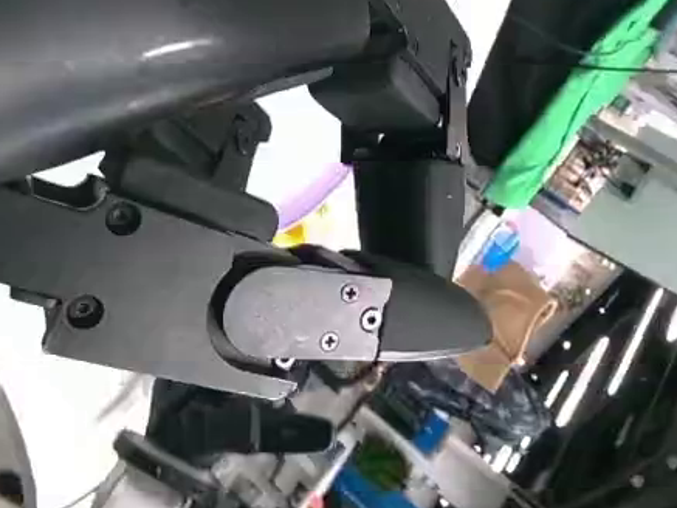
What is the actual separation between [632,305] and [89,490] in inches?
216.21

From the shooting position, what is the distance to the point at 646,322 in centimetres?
477.2

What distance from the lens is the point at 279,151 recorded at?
384mm

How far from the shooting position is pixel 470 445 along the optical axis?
5.387m

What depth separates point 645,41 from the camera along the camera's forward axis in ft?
3.508

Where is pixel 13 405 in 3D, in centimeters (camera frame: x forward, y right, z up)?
(32.2, -16.3, -7.6)

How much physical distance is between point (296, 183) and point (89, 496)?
293 millimetres

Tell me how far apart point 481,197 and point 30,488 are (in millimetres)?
887

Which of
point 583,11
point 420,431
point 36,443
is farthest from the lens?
point 420,431

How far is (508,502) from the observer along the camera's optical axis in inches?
206.50

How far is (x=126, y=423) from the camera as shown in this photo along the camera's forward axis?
0.470 meters

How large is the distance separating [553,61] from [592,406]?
4867 mm

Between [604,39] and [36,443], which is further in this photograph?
[604,39]

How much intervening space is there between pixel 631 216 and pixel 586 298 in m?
4.811

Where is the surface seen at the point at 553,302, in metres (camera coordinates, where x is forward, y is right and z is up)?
(1.615, 0.578, -0.131)

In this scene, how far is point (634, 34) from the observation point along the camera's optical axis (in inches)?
35.89

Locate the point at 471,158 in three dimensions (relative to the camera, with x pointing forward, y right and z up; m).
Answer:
(1.079, 0.240, 0.172)

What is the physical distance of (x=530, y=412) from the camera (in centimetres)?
240.5

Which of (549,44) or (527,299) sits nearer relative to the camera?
(549,44)

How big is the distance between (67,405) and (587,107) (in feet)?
3.245

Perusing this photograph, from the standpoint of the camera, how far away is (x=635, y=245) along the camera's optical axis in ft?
4.481

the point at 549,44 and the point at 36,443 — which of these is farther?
the point at 549,44

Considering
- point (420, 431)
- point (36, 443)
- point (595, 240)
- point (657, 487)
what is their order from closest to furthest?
1. point (36, 443)
2. point (595, 240)
3. point (657, 487)
4. point (420, 431)
